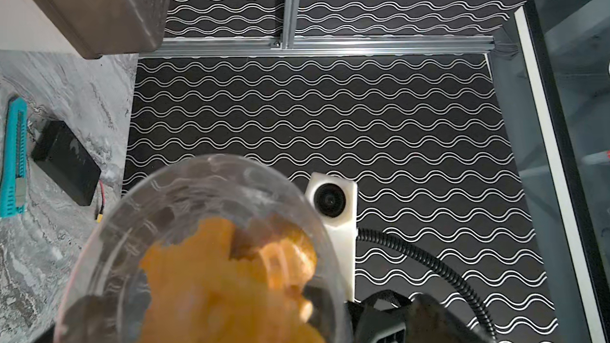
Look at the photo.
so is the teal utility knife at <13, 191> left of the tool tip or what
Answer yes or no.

Yes.

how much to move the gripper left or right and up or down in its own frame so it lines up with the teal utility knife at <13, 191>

311 mm to the left, 161 mm down.

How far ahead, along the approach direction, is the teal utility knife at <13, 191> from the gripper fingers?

Approximately 272 mm.

